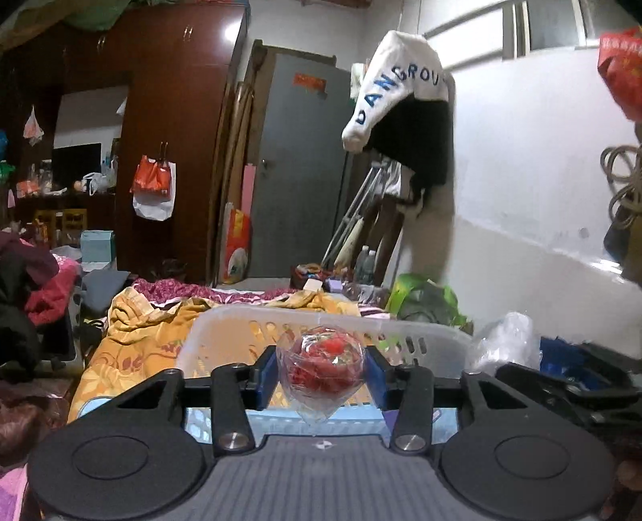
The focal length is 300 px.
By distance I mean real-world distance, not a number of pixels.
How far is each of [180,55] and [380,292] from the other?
85.43 inches

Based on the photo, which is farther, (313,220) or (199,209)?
(313,220)

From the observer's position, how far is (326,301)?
1.188 metres

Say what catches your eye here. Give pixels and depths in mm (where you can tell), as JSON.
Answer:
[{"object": "grey door", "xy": [297, 168], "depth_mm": 2414}, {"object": "orange patterned blanket", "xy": [132, 332], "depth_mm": 829}, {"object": "white plastic basket", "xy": [224, 340], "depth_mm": 272}, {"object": "blue table", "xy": [90, 404]}]

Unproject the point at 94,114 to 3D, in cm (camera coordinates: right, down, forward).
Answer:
(-214.0, -160.2, 186.7)

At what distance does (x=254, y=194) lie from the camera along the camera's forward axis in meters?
2.406

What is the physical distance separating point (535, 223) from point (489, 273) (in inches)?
9.95

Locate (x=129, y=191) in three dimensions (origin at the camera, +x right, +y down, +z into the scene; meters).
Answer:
(-1.460, -0.705, 1.854)

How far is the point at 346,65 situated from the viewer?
89.26 inches

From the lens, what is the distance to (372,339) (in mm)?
311

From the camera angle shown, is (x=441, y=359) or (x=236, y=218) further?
(x=236, y=218)

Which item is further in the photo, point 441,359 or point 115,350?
point 115,350

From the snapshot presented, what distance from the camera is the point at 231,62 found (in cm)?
169.9

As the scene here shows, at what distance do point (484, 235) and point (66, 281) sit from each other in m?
1.388

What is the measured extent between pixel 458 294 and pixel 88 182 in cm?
265.5

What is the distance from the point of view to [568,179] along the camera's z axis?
0.591 m

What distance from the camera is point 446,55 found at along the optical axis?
1.052 meters

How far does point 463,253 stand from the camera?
41.87 inches
